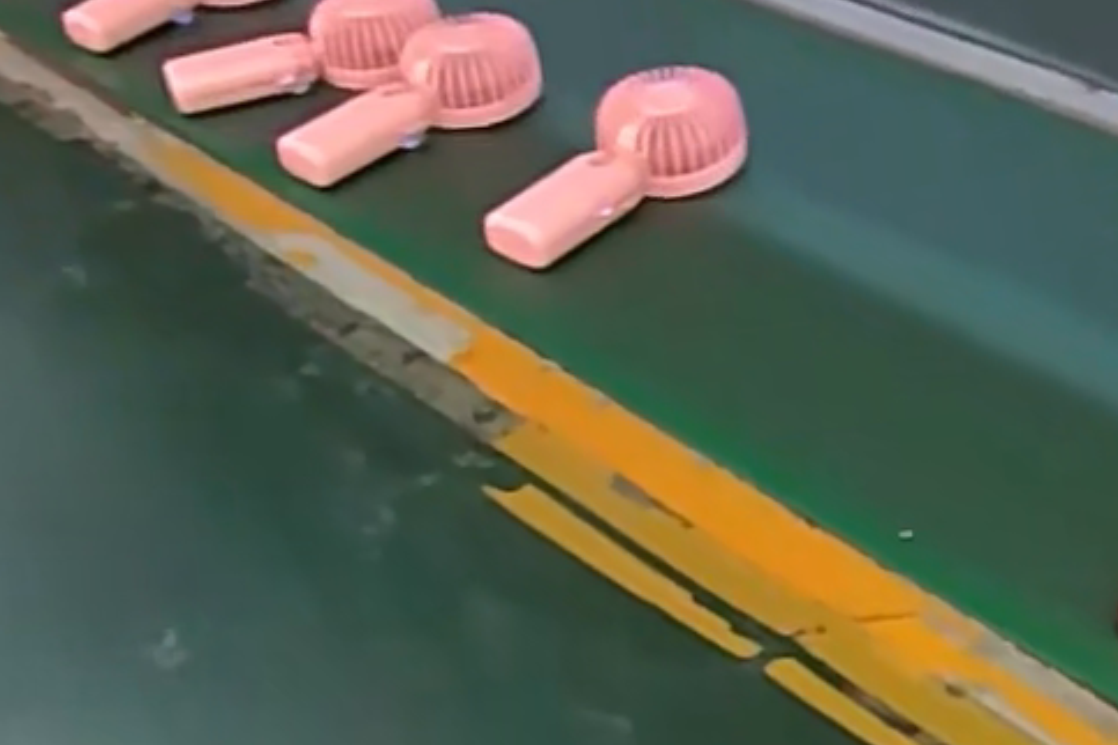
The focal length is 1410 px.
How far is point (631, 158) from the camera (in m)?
0.80
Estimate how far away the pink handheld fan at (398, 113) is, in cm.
90.9
